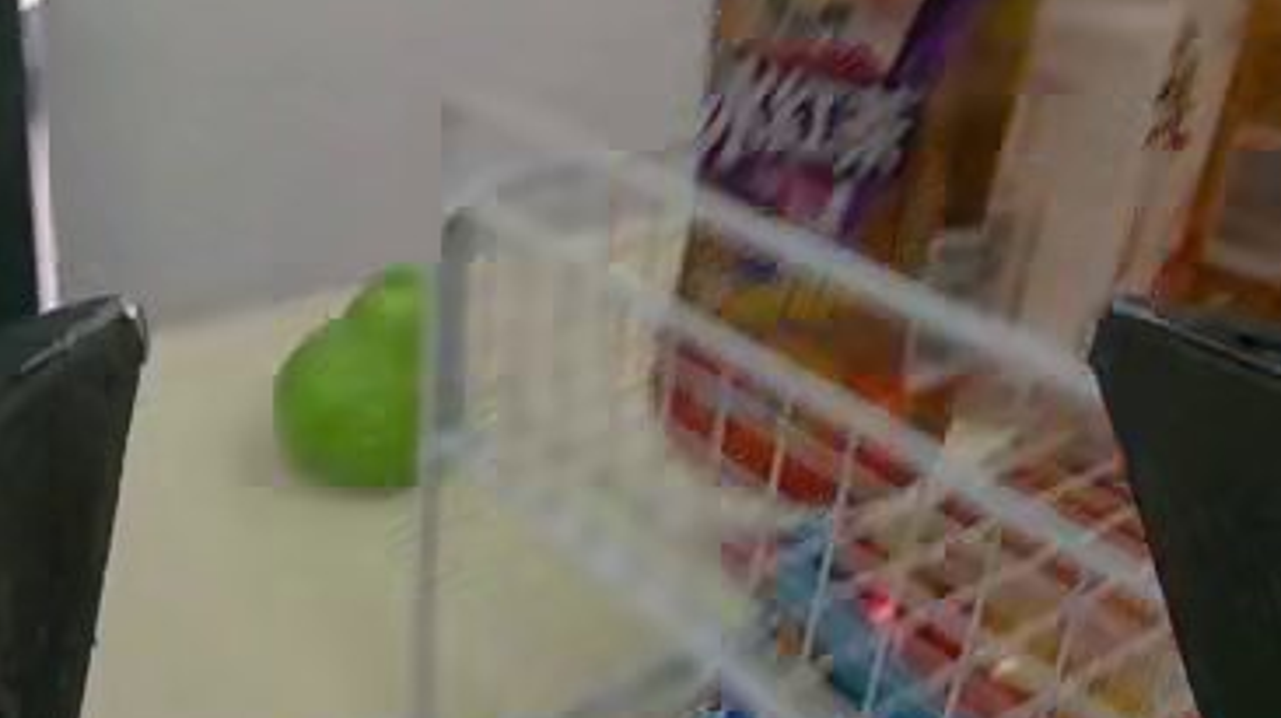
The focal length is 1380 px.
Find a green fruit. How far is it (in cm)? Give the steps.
Location: (344, 397)
Edges: (340, 486), (354, 298)
Size in pixels = √((354 − 340)² + (486 − 298)²) = 189 px
Actual size ≈ 7.2 cm
Distance = focal length × actual size ÷ size in pixels = 1380 × 7.2 ÷ 189 = 52.6 cm
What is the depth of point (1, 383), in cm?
7.8
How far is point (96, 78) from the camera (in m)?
0.734
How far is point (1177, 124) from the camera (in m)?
0.277
